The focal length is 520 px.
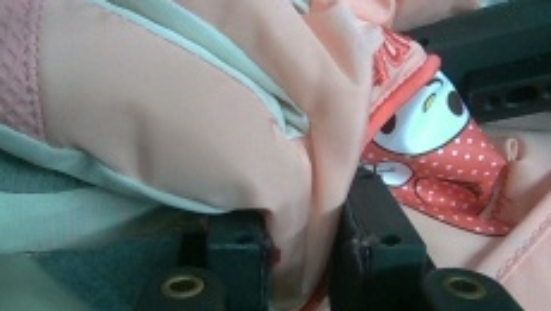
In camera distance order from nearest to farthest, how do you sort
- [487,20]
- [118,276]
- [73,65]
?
[73,65]
[487,20]
[118,276]

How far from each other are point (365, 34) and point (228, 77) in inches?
1.00

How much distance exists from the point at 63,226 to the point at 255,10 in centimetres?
4.3

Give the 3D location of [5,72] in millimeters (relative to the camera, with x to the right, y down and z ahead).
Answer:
(-35, -11, 66)

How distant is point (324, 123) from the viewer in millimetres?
81

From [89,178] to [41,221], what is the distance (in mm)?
10

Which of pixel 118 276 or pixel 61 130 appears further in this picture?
pixel 118 276

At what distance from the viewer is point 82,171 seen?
73 millimetres

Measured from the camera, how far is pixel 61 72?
6.7 centimetres

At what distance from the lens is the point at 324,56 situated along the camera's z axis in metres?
0.079

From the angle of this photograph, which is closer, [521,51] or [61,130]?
[61,130]

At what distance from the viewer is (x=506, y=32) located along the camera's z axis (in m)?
0.089

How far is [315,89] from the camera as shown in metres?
0.079

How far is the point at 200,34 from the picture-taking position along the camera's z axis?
0.074m

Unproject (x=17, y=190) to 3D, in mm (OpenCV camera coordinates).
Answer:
(-38, 5, 74)

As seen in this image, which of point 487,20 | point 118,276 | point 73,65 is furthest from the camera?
point 118,276

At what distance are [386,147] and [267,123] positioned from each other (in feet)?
0.088

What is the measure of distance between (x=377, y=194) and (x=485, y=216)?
0.075ft

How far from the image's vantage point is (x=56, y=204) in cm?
7.6

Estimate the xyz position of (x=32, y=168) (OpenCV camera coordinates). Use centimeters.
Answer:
(-3.6, 0.2, 7.5)

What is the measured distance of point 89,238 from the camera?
79mm

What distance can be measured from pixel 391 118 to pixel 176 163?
0.131 feet
